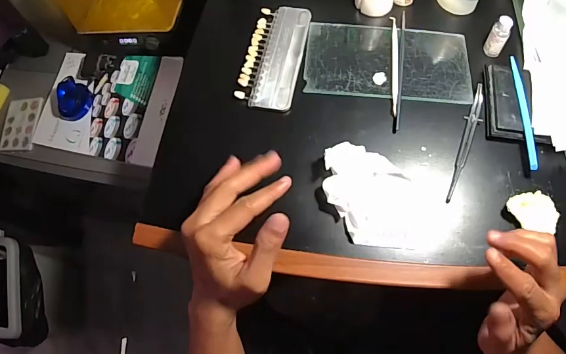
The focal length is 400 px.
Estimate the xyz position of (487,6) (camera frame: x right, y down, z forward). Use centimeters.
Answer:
(28.9, -23.1, 47.6)

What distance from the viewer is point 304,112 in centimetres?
44.2

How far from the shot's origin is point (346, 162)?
39.9 cm

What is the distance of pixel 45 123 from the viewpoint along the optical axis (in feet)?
2.276

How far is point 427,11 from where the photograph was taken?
492 millimetres

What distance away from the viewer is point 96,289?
45.55 inches

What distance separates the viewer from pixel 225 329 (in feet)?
1.174

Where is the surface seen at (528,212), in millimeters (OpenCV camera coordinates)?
(250, 45, 359)

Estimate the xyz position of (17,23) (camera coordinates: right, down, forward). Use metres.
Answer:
(-0.623, -0.331, 0.734)

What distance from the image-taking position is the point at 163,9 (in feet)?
2.045

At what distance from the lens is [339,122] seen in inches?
17.13

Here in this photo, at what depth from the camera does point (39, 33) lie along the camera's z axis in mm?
754
